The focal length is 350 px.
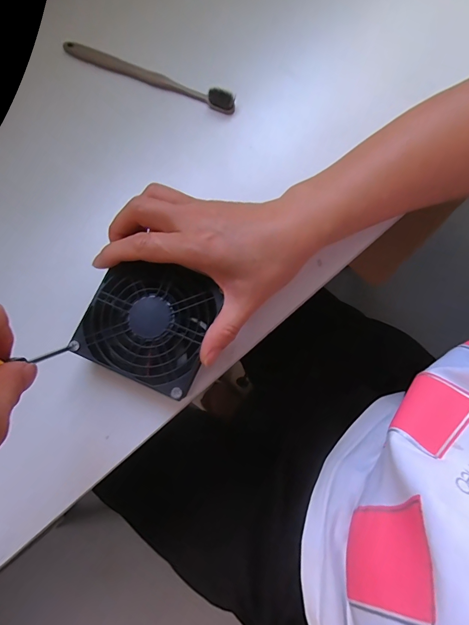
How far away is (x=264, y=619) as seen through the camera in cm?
39.2

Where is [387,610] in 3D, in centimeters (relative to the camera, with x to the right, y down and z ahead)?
(7.8, 15.2, 17.8)

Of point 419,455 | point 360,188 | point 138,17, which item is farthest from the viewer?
point 138,17

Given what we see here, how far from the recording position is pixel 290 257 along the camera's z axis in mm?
245

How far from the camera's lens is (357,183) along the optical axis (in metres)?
0.248

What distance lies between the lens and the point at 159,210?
24.7cm

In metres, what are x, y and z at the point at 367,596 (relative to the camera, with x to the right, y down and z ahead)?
(0.075, 0.160, 0.196)

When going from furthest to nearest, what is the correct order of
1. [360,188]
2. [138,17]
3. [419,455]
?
1. [138,17]
2. [360,188]
3. [419,455]

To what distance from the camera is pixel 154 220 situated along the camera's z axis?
24.9 cm

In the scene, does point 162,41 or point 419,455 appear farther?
point 162,41

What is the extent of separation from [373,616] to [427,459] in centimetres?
8.9

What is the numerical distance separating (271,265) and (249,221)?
3.5 cm

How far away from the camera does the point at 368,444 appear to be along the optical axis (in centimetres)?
38.5

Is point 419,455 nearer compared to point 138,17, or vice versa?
point 419,455

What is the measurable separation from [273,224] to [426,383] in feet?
0.524

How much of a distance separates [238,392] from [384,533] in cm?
32.4

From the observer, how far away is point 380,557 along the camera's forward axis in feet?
0.663

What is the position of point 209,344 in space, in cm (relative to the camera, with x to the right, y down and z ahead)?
(-1.7, 2.3, 24.8)

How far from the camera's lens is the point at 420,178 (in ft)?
0.857

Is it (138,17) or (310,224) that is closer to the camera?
(310,224)

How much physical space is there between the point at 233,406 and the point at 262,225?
33.5 centimetres

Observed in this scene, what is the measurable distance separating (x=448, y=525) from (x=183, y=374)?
0.173 m

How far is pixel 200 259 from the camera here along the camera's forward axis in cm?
24.1
